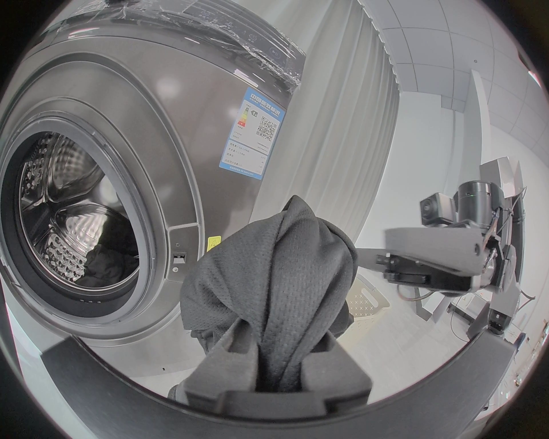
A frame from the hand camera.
From the camera, how far is pixel <326, 99>? Roughly is fine.

72 centimeters

Pixel <256, 181> — depth? Roughly is fine.

21 centimeters

Could you figure out which of pixel <196, 347> and pixel <206, 155> is farther away?

Pixel <196, 347>

From the camera's point of view, which is nearer: pixel <364, 194> or pixel <192, 111>?

Pixel <192, 111>

Pixel <192, 111> from pixel <326, 99>, distance? Roughly is fine.

94 centimeters

Can you tell how far pixel <332, 126> is from the camera? Roughly is fine.

84 centimeters

